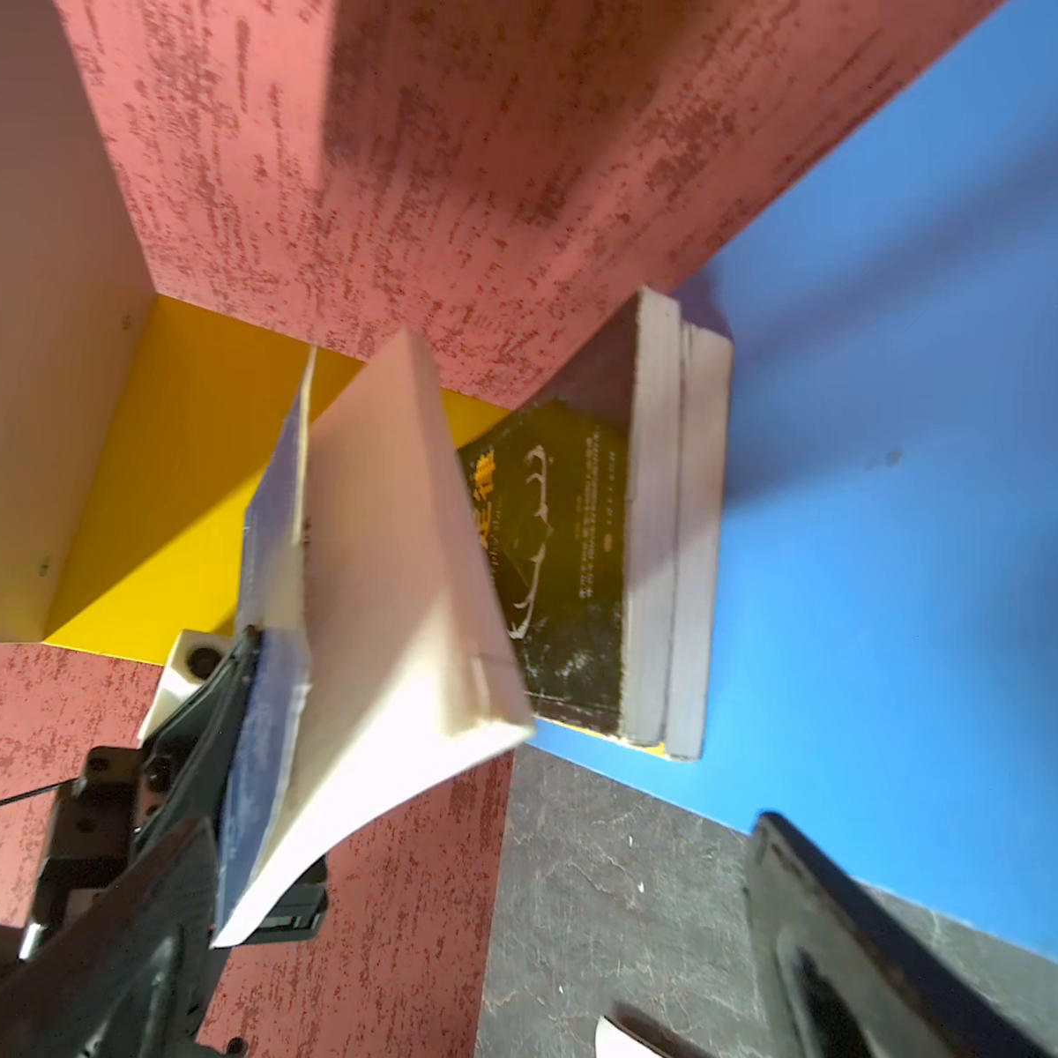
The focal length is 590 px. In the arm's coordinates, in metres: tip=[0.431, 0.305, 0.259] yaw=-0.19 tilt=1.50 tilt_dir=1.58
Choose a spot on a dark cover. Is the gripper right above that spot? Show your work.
Dark cover: pixel (548, 465)
Where the gripper would land: (940, 929)
Offset right in the picture ≈ -0.039 m
Offset up in the picture ≈ 0.182 m
Picture right, in the arm's axes = (cos(yaw), sin(yaw)) = (cos(-0.19), sin(-0.19)) = (0.982, -0.189)
Picture up, in the arm's axes = (-sin(yaw), cos(yaw)) = (0.189, 0.982)
Move = offset right × picture right + offset up × picture up = -0.039 × (0.982, -0.189) + 0.182 × (0.189, 0.982) = (-0.004, 0.186) m
New position = tip + move = (0.431, 0.305) + (-0.004, 0.186) = (0.427, 0.491) m
Length of the move = √((-0.004)² + 0.186²) = 0.186 m
Lined up (within 0.02 m)? 0.186 ≥ 0.02, so no
